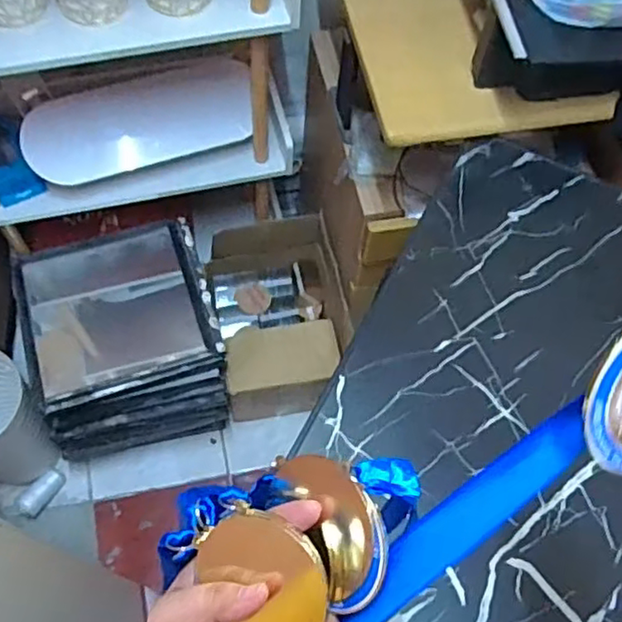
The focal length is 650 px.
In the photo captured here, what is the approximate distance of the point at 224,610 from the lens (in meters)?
0.303

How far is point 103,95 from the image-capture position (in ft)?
4.093

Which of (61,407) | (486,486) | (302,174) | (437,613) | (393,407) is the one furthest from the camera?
(302,174)

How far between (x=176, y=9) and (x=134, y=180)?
38.7 centimetres

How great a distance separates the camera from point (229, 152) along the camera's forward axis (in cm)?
132.3

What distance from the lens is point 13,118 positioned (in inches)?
48.91

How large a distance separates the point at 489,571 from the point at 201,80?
1018mm

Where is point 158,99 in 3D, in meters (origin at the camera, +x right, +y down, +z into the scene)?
(-0.286, -0.388, 1.278)

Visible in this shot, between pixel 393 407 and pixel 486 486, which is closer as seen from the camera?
pixel 486 486

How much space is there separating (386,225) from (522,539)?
58.1cm

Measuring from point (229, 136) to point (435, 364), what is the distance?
2.376 feet

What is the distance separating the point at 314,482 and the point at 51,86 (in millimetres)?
1103

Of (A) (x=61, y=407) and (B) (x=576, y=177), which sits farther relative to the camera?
(A) (x=61, y=407)

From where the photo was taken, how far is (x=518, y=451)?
0.299m

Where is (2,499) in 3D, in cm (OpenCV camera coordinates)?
(-68.4, 42.2, 139.5)

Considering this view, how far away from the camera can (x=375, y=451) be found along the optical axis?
0.740m

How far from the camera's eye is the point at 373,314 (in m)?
0.818

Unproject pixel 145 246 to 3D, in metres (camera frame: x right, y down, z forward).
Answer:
(-0.346, -0.128, 1.385)

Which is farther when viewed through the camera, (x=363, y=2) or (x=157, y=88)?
(x=157, y=88)

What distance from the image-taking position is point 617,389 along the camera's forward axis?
259 mm

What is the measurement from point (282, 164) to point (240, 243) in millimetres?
243

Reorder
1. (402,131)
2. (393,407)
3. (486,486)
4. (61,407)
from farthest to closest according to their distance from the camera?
1. (61,407)
2. (402,131)
3. (393,407)
4. (486,486)

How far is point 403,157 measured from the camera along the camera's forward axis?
1.116 metres
